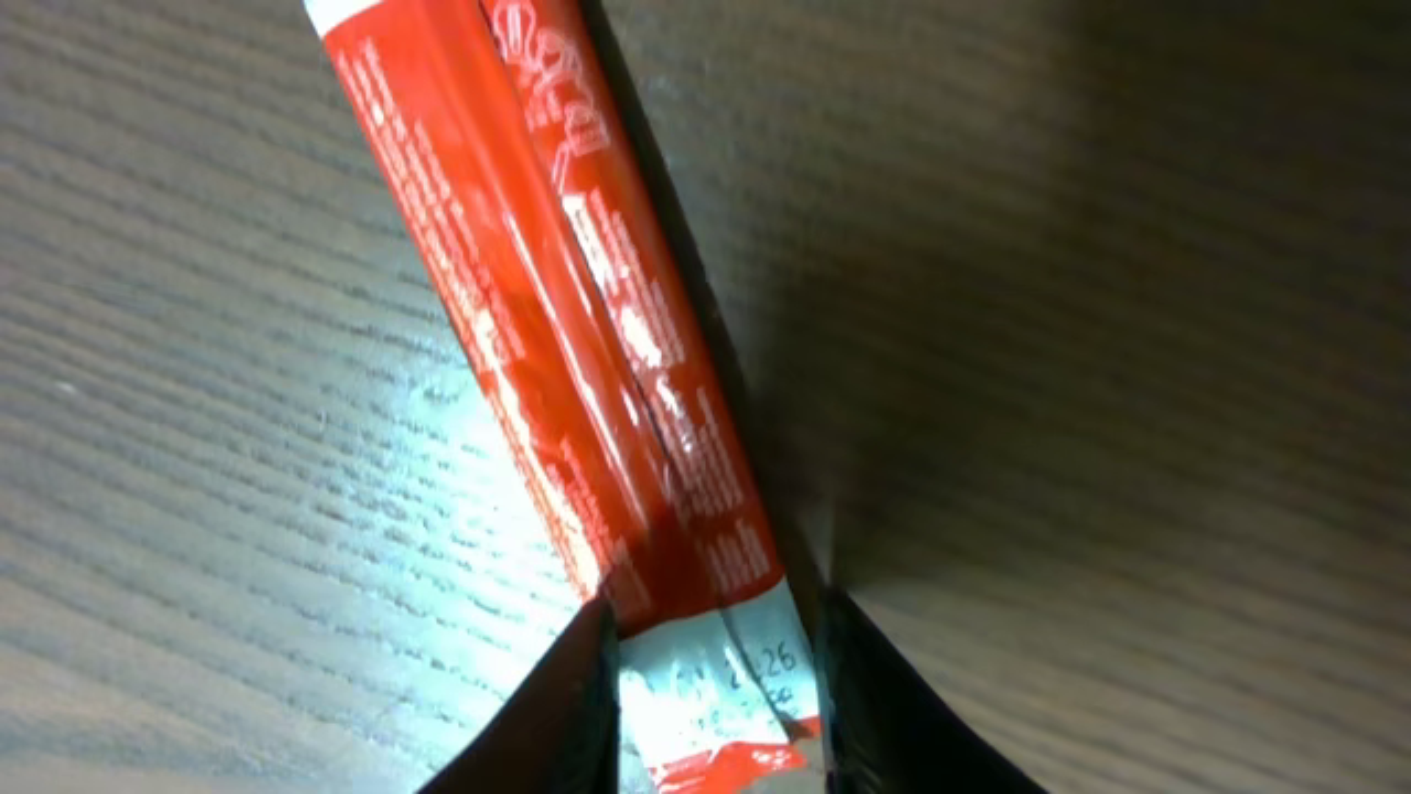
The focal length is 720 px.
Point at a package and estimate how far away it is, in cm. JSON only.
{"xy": [472, 76], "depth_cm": 8.1}
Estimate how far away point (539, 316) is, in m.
0.09
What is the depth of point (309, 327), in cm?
10.1
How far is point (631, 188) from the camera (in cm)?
8.6
